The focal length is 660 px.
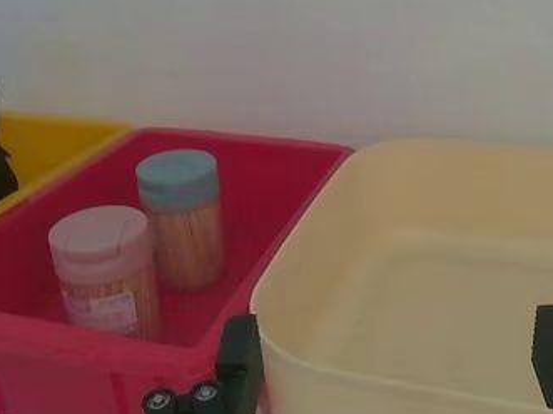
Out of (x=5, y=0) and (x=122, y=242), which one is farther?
(x=5, y=0)

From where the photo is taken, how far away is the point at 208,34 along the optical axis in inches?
21.35

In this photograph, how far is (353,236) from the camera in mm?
449

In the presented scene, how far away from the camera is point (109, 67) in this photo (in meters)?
0.591

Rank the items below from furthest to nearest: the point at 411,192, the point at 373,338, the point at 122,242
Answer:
the point at 411,192, the point at 373,338, the point at 122,242

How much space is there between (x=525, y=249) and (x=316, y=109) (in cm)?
20.0

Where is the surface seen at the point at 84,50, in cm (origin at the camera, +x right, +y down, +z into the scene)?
(-16.5, -13.6, 59.3)

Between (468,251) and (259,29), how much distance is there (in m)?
0.238

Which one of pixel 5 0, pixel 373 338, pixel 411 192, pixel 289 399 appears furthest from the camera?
pixel 5 0

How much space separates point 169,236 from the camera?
0.422 m

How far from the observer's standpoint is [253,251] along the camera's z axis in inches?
19.07

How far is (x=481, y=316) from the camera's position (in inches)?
15.77

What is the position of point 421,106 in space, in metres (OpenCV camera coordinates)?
(0.114, -0.079, 0.504)

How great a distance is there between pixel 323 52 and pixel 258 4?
0.207 ft

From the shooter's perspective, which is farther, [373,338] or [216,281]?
[216,281]

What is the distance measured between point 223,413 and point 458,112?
15.73 inches

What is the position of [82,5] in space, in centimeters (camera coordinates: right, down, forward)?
(-16.1, -17.0, 57.3)

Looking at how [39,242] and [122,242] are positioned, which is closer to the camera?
[122,242]

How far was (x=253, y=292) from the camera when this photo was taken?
307 millimetres

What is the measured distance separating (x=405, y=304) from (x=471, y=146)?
0.122 m

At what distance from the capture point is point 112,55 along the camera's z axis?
0.585 meters

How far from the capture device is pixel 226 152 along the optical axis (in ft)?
1.641

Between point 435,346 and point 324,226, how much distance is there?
0.096 m
